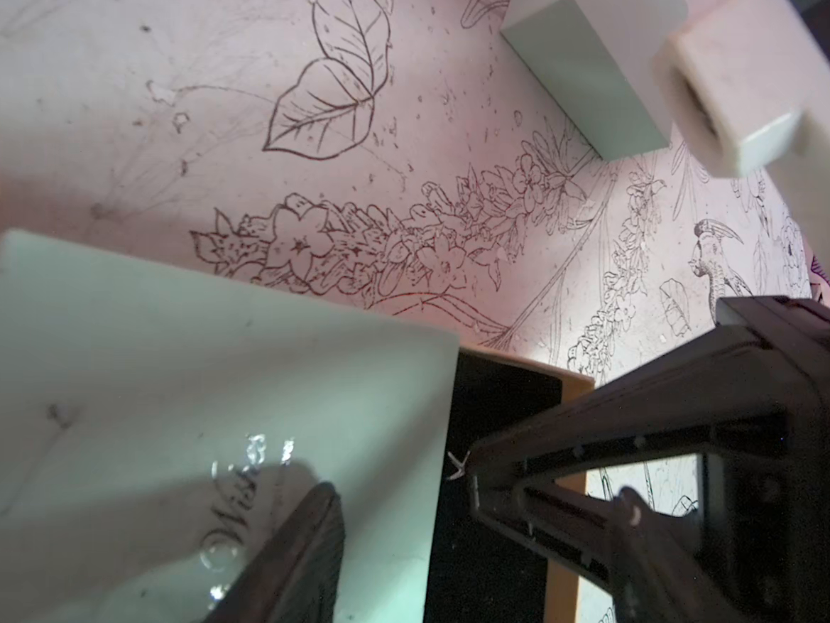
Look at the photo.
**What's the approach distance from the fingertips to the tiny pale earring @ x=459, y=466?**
3.4 centimeters

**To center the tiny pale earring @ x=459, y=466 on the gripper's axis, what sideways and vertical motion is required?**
0.5 centimeters left and 2.9 centimeters down

